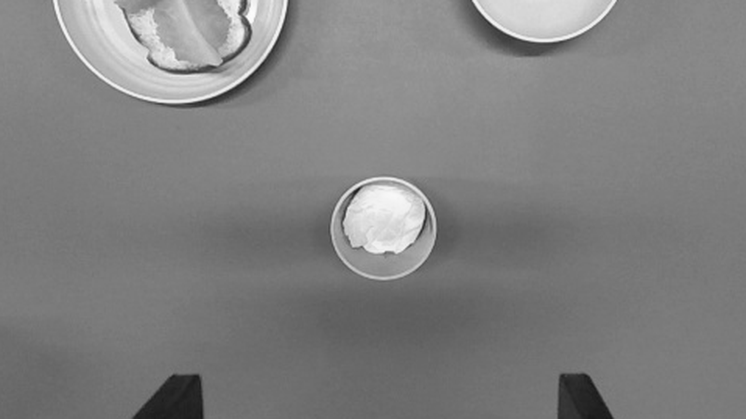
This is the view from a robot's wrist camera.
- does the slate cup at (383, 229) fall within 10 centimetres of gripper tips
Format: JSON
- {"result": false}
